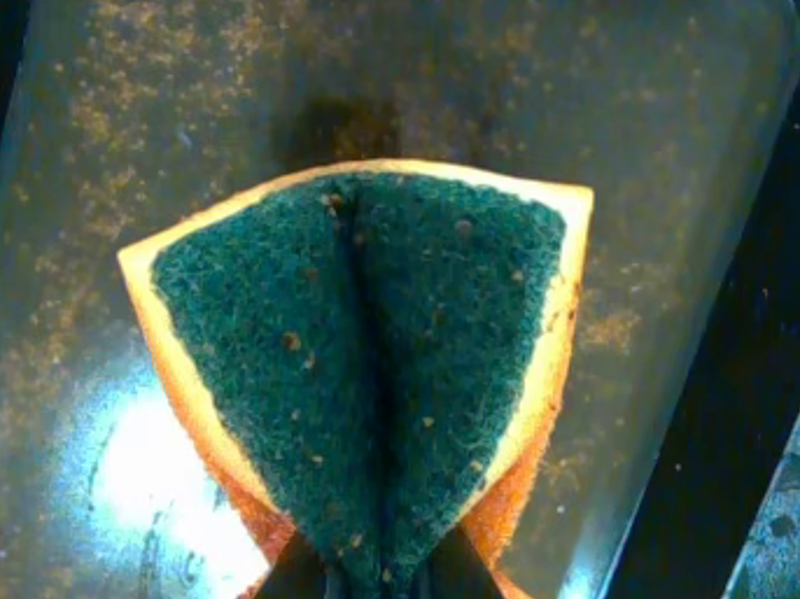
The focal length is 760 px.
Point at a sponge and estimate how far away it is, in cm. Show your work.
Location: (358, 299)
Opposite edges: (227, 488), (572, 324)
Size in the image = √((572 - 227)² + (488 - 324)²) = 382 px
Real size ≈ 4.3 cm
Depth = focal length × real size / size in the image = 760 × 4.3 / 382 = 8.6 cm
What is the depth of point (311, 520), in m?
0.075
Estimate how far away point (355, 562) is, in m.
0.073
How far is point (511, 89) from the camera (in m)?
0.176
